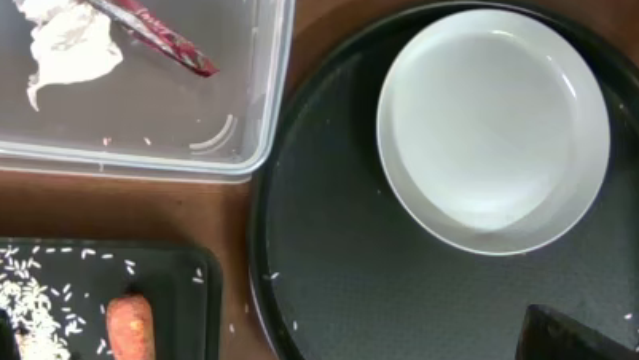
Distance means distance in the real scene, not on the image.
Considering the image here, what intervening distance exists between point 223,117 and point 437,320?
22.3 centimetres

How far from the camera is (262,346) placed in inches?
14.99

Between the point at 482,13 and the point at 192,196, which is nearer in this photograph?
the point at 192,196

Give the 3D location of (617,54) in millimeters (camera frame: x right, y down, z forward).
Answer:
(236, -100, 428)

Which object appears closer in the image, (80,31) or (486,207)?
(80,31)

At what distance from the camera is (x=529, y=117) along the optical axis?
1.401 feet

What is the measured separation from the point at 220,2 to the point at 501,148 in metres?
0.25

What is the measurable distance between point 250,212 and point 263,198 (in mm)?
16

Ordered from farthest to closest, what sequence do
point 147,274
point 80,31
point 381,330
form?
point 381,330 → point 147,274 → point 80,31

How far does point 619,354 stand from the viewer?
0.08 meters

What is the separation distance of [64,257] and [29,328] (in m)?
0.05

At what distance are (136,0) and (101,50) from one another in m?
0.06

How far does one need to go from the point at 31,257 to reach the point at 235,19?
22.6 centimetres

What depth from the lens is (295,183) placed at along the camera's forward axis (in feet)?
1.28

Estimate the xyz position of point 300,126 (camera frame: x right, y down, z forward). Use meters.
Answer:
(-0.015, -0.041, 0.391)

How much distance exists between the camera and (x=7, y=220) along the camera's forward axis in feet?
1.14

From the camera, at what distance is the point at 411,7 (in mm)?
394

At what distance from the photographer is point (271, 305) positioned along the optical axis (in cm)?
37.4

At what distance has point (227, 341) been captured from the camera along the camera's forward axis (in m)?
0.38

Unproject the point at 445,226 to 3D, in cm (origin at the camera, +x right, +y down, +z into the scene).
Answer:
(9.4, 3.5, 40.3)

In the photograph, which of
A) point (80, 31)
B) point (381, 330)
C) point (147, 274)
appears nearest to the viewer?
point (80, 31)

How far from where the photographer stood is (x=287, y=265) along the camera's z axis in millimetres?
385
